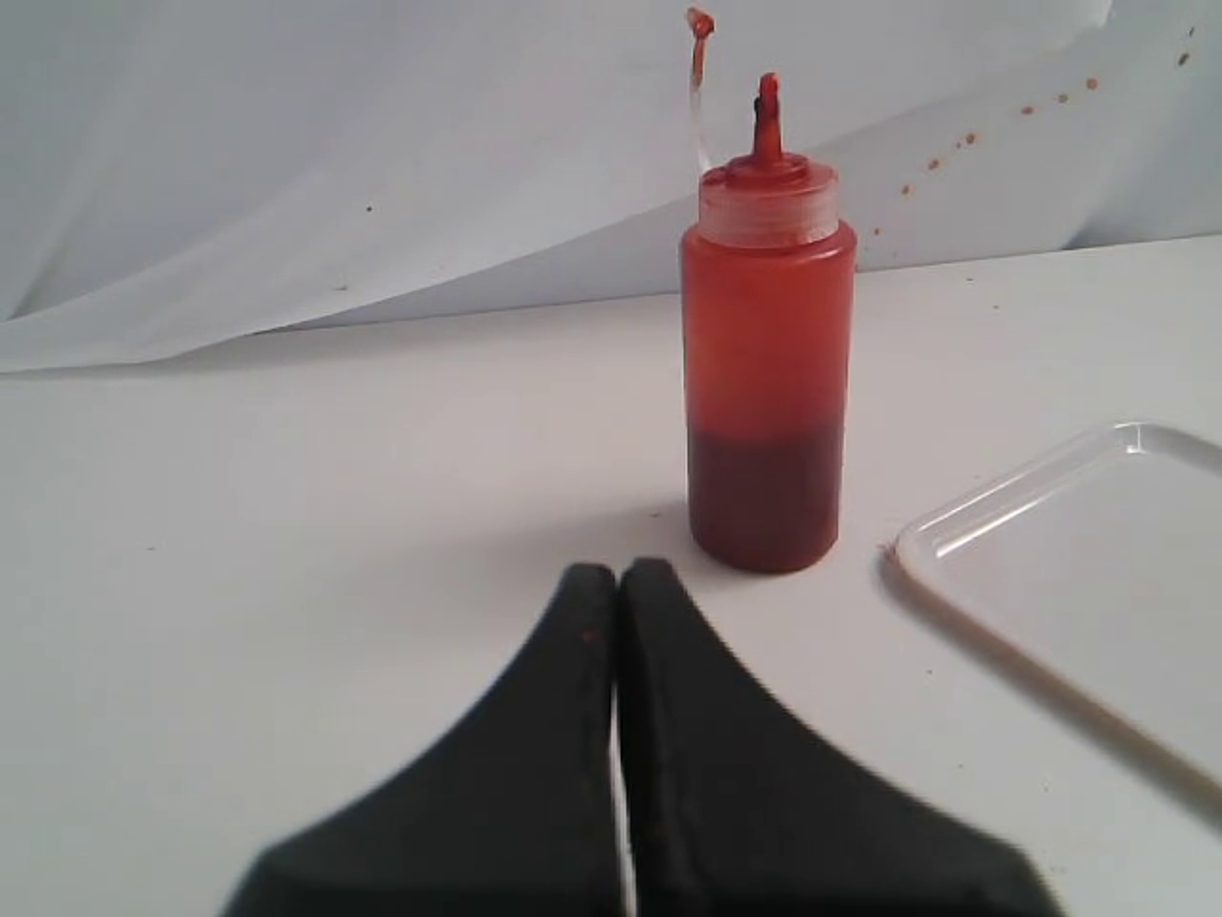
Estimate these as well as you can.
Operator: How big is the bottle along its longest side? Reply in plain English.
Robot: Around 20.0 centimeters long.
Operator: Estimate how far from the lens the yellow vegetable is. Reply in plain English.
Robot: The camera can't see the yellow vegetable from here.
Operator: What is the distance between the camera and the tray? Reply in plain English.
Robot: Its depth is about 41.5 centimeters.
